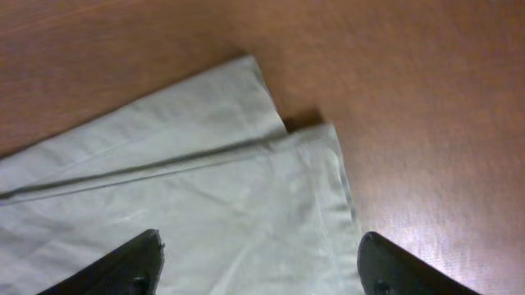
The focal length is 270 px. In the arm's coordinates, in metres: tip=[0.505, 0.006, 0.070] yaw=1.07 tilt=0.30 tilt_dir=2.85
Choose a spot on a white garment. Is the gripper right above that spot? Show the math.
White garment: at (244, 205)
Going straight down, the gripper lands at: (268, 184)
Gap right in the picture ~ -0.015 m
Gap up in the picture ~ -0.015 m
Picture right, in the arm's axes = (cos(yaw), sin(yaw)) = (cos(1.07), sin(1.07)) = (0.480, 0.877)
Picture up, in the arm's axes = (-sin(yaw), cos(yaw)) = (-0.877, 0.480)
Move = gap right * picture right + gap up * picture up = -0.015 * (0.480, 0.877) + (-0.015) * (-0.877, 0.480) = (0.006, -0.020) m
Goal = tip + move = (0.505, 0.006) + (0.006, -0.020) = (0.511, -0.014) m
Distance to move = sqrt(0.006**2 + (-0.020)**2) = 0.021 m
Lined up (within 0.02 m)? 0.021 >= 0.02, so no
